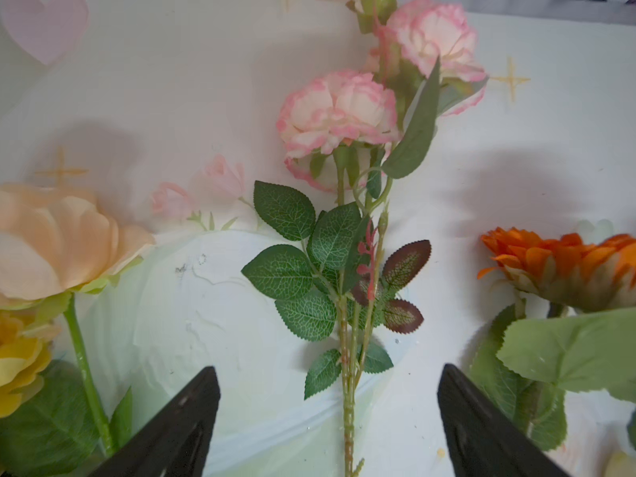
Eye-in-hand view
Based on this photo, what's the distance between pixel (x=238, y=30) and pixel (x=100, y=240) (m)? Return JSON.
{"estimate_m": 0.159}
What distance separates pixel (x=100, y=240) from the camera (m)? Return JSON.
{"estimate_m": 0.156}
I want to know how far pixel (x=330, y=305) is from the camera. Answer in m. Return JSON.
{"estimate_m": 0.176}
